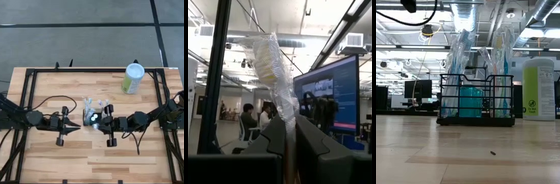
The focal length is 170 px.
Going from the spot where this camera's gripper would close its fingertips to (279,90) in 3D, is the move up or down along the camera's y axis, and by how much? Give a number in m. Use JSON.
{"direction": "up", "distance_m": 0.020}

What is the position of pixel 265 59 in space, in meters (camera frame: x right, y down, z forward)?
(-0.009, -0.019, 0.097)

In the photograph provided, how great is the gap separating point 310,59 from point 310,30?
1.060m

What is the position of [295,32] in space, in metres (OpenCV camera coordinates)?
(0.323, -1.249, 3.493)

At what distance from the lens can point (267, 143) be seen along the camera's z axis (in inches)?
2.61

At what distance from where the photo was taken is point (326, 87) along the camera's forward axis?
3.502 ft

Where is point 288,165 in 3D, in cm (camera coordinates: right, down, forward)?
(0.4, 3.5, 8.0)

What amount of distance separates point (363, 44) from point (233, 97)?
358.5cm

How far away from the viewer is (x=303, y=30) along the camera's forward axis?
3.417m

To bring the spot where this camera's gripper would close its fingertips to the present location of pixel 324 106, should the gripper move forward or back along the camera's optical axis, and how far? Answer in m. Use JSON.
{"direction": "forward", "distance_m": 0.390}

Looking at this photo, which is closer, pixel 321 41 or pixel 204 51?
pixel 321 41

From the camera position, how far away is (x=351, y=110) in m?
0.868

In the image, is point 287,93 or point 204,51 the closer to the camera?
point 287,93

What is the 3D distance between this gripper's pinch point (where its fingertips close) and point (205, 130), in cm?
47.5

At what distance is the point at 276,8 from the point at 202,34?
152.0cm

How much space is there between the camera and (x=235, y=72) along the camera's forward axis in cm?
492.3

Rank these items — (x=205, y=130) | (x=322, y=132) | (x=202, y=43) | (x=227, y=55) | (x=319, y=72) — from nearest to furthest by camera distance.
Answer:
(x=322, y=132), (x=205, y=130), (x=319, y=72), (x=202, y=43), (x=227, y=55)

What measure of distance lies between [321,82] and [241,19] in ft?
8.494

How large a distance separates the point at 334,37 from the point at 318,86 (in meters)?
1.638

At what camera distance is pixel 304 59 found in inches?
171.85

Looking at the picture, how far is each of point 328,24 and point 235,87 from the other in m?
3.094

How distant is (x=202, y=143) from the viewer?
1.643ft

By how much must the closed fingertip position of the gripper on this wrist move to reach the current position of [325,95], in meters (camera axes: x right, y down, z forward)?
(0.283, 0.006, 0.956)

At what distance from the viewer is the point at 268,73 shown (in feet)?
0.317

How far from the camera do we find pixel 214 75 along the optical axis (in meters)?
0.530

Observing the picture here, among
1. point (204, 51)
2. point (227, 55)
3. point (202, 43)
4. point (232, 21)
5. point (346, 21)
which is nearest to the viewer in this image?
point (346, 21)

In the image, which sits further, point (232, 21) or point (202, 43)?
point (202, 43)
